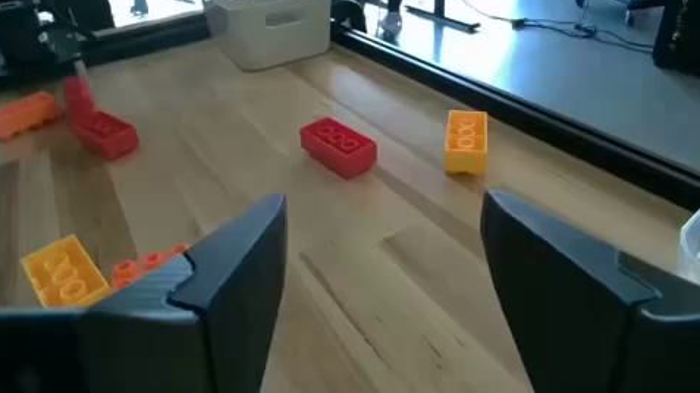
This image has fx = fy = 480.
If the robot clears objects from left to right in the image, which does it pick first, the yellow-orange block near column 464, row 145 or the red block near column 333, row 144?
the red block
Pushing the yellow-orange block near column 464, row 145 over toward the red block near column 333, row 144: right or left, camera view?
left
